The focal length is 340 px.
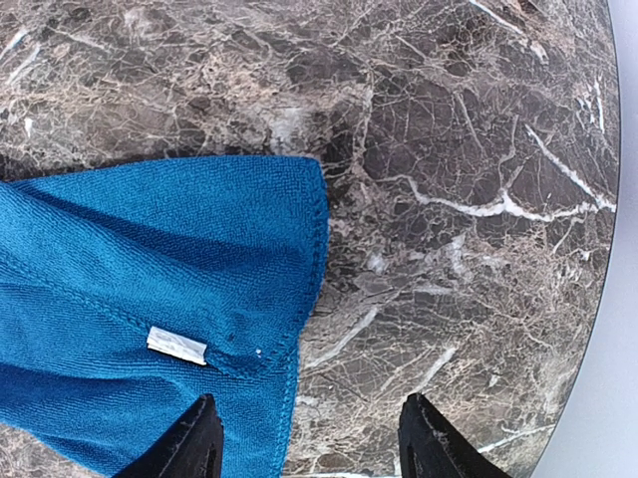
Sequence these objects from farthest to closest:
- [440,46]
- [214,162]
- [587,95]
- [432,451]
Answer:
[587,95]
[440,46]
[214,162]
[432,451]

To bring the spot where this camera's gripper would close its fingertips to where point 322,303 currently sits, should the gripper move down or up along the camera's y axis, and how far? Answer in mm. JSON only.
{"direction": "up", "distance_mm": 25}

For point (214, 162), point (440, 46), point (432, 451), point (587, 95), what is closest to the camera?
point (432, 451)

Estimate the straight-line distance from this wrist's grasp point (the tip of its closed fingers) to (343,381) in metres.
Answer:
0.061

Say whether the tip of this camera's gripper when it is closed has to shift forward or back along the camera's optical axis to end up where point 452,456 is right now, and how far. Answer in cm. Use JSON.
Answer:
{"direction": "back", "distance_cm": 3.5}

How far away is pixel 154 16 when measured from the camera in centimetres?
11.5

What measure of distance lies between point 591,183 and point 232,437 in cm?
26.0

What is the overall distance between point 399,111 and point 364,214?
4.9 centimetres

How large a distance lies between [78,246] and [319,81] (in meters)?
0.117

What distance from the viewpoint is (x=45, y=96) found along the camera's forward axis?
4.28 inches

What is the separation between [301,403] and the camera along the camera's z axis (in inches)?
5.81

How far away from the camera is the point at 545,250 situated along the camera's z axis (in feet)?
0.551

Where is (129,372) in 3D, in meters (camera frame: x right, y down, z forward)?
(-0.076, 0.056, 0.122)

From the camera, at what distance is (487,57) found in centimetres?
14.7

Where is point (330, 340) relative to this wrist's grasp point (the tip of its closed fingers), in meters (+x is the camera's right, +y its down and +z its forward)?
(0.009, -0.007, 0.053)

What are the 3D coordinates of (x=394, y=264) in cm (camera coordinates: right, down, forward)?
(3.7, 1.1, 14.8)

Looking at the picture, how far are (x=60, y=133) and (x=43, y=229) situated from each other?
0.041 m

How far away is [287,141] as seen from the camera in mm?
133

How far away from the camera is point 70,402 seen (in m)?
0.112

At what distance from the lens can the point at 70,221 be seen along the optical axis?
0.354ft

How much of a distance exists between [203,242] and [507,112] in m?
0.164

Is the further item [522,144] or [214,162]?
[522,144]

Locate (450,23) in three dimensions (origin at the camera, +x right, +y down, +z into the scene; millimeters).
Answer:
(72, -111, 141)

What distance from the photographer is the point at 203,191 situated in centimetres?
12.1

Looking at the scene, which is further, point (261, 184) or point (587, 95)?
point (587, 95)

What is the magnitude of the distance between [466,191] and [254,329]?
0.379 feet

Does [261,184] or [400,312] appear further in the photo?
[400,312]
